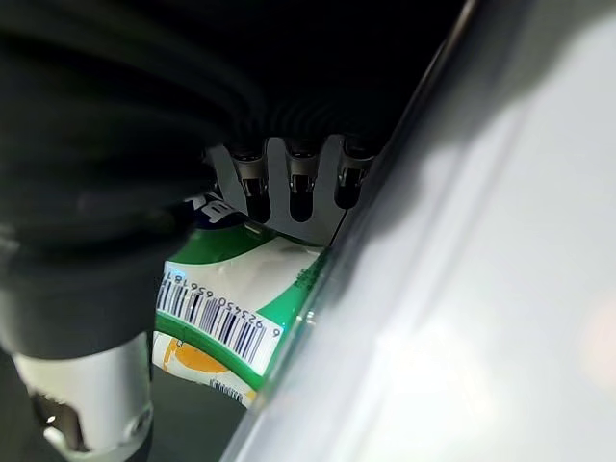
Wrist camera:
- How much distance separates the camera from pixel column 90, row 354 in cm? Reply in plain English.
- About 5.3 cm.
- How much distance separates the camera from pixel column 541, row 329 in cm? Reply in plain English.
- About 8.0 cm.
- How much distance separates the camera from pixel column 310, row 314 in cm? Reply in plain English.
- About 9.7 cm.
- How much distance separates the camera from pixel column 438, row 392 in cm? Reply in plain English.
- About 7.5 cm.
- How much distance separates the camera from pixel column 535, row 202 in cm? Reply in plain English.
- About 7.5 cm.
- How much distance separates the camera from pixel column 448, row 355 in cm? Reply in plain English.
- About 7.6 cm.
- Tell me how far into the scene pixel column 570, row 269 sits, measured from the camera. Give it in cm. Reply in plain English.
- Roughly 6.9 cm from the viewpoint.
- how far is pixel column 541, row 329 from pixel column 310, row 314 in real life
Give it in cm. Reply in plain English.
- They're about 6.2 cm apart.
